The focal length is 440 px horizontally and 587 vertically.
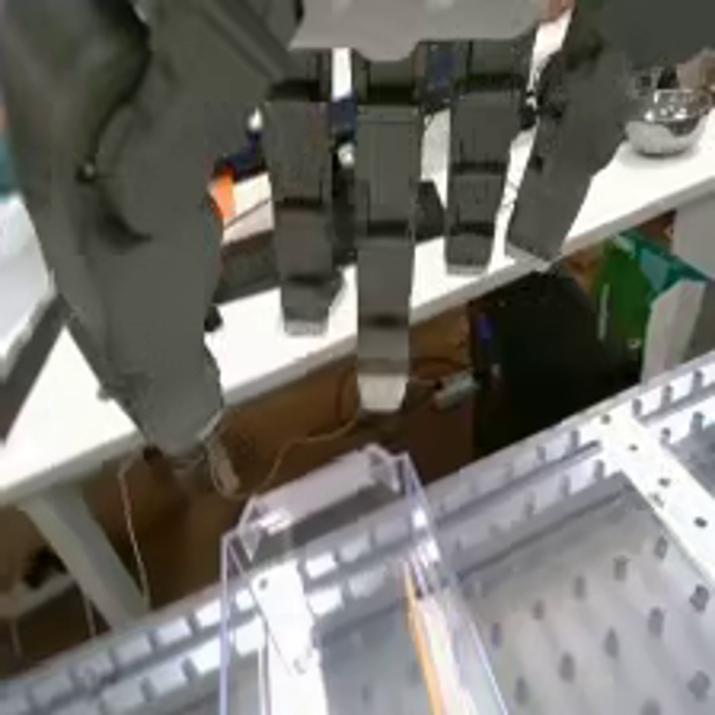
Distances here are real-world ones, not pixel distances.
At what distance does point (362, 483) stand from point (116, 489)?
1.64 m

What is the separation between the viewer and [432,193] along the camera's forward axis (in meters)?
0.77

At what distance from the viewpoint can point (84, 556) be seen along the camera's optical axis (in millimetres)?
593

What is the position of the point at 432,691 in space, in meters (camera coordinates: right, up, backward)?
(0.035, -0.126, -0.216)

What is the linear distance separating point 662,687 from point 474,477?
0.13 meters

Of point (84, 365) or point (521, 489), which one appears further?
point (84, 365)

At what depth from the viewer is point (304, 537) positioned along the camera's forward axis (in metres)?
0.25

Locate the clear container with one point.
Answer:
(327, 486)

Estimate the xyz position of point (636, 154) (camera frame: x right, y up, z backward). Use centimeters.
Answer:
(45.7, 25.2, -72.1)

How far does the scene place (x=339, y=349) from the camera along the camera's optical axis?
573 mm

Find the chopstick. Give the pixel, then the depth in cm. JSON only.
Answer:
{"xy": [422, 649], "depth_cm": 23.7}

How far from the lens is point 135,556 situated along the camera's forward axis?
1.36 metres

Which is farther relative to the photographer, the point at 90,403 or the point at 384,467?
the point at 90,403

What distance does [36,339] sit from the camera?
2.790ft

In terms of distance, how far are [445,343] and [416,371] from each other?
16.5cm

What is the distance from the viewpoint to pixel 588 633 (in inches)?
8.92

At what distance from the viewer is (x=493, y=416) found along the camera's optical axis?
1250 millimetres

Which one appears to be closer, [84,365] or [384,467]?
[384,467]

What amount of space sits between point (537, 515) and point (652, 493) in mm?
69
